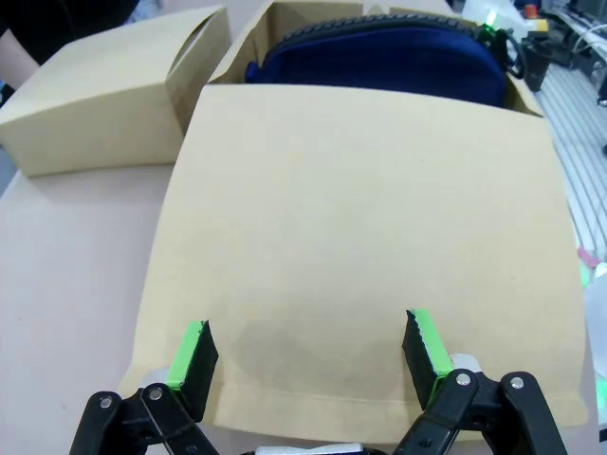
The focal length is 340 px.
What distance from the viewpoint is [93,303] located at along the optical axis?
22.0cm

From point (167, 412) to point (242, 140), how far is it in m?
0.154

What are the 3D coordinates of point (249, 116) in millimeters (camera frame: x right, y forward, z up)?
(-33, 203, 72)

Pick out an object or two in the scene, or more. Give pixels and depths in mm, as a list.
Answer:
- navy pouch [379, 59]: 229 mm

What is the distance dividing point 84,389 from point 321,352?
173 millimetres

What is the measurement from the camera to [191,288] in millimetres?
158

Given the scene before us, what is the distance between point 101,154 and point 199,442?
296 mm

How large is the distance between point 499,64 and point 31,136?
422 millimetres

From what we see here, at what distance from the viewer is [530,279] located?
0.486ft

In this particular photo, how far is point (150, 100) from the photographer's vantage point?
0.233 m

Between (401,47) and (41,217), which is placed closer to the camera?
(401,47)

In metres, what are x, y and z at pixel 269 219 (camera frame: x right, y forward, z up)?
(-0.017, 0.171, 0.007)

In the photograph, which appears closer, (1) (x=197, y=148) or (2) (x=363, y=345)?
(2) (x=363, y=345)

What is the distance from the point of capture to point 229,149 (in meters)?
0.193

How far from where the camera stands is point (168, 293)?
15.7cm

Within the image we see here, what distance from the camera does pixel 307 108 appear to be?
0.202 m

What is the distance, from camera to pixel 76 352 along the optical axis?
0.199m
